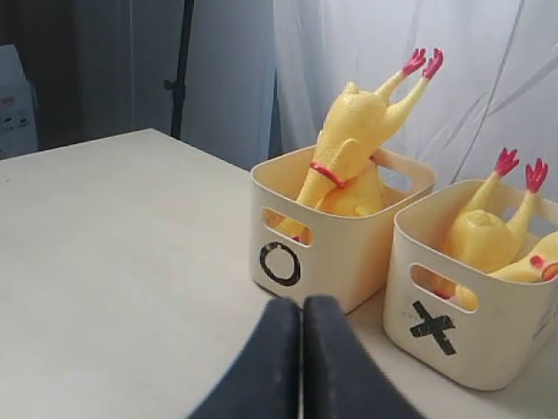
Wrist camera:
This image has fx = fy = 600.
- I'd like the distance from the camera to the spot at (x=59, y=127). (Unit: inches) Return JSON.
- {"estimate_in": 83.9}
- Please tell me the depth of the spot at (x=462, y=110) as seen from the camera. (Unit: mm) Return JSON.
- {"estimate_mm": 963}
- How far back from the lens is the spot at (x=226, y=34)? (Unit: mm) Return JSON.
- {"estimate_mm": 1476}
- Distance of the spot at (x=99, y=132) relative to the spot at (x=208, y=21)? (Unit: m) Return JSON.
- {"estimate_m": 0.876}
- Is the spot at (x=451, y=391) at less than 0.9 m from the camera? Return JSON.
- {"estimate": true}
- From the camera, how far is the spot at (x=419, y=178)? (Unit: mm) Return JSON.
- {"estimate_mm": 833}
